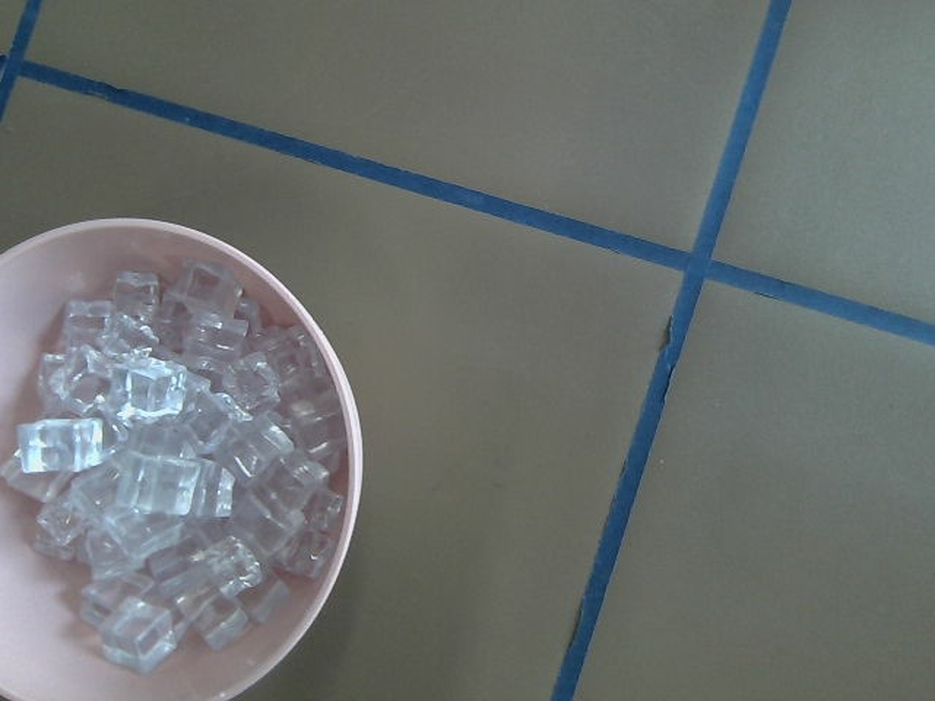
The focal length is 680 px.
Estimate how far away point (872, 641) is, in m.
0.330
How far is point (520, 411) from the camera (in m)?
0.353
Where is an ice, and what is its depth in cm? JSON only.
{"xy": [53, 444], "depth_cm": 29.8}
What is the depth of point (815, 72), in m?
0.348
